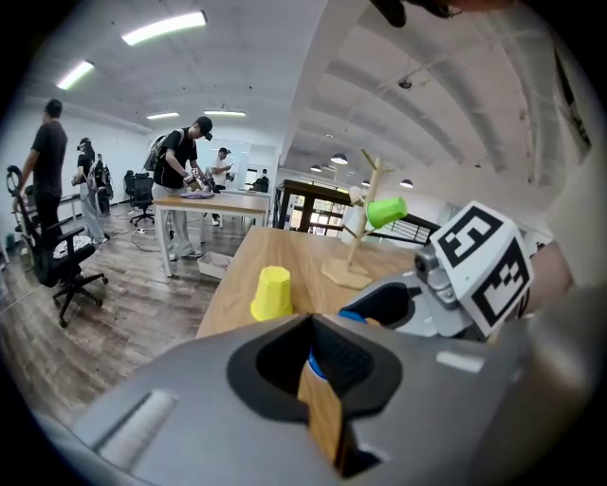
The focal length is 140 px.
Between the spot at (232, 237) and the green cup seen at (386, 212), the one closer to the camera is the green cup seen at (386, 212).
Between the spot at (369, 134) and the spot at (210, 242), the greater distance from the camera belongs to the spot at (369, 134).
As far as I can tell, the spot at (374, 125) is 3.6 m from the camera.
Between the spot at (399, 195) and the spot at (340, 286), the greater distance from the camera belongs to the spot at (399, 195).
